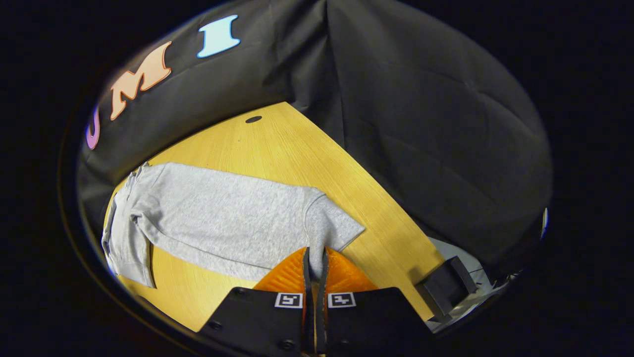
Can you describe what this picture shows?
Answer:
A gripper with orange fingers is at a light grey garment lying on a wooden table, with black cloth behind it and colourful letters at the upper left.
Depth estimate for the spot at pixel (224, 143), please. (Unit: centimeters)
Answer:
It's 34.8 cm away.
The spot at pixel (270, 165) — depth, in centimeters?
Answer:
Depth: 25.8 cm.
Depth of the spot at pixel (353, 187) from the viewer, in centimeters?
Answer:
It's roughly 20.7 cm from the lens.
What is the distance between the camera and the tabletop @ (296, 148), in centimeters?
Answer:
I'd estimate 28.8 cm.
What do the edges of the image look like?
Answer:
The edges are black because the wide-angle lens gives a rounded view with dark borders.
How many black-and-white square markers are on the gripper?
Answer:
Two markers
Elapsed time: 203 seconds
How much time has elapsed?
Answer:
203 seconds have elapsed.
